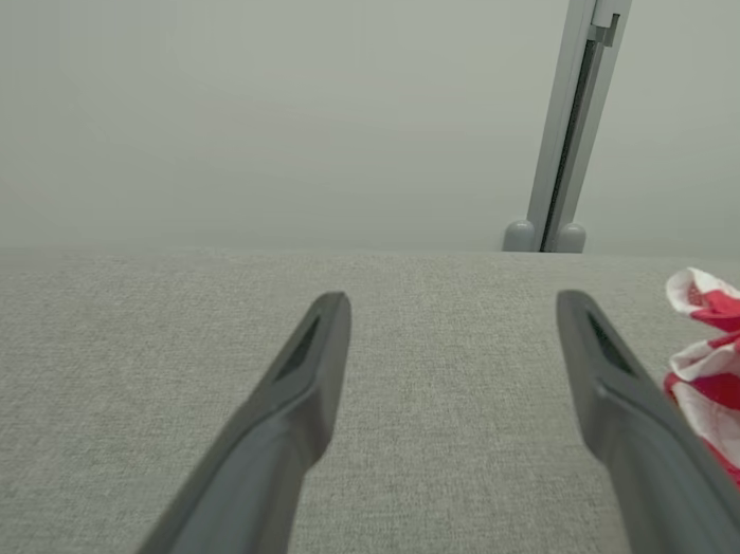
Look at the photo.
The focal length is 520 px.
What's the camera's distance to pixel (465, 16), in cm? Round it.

Close to 56 cm.

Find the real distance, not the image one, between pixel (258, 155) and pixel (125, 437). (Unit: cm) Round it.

approx 48 cm

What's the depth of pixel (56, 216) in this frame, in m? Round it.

That's 0.71 m.

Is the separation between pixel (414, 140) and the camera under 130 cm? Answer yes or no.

yes

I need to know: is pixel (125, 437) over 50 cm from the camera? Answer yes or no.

no

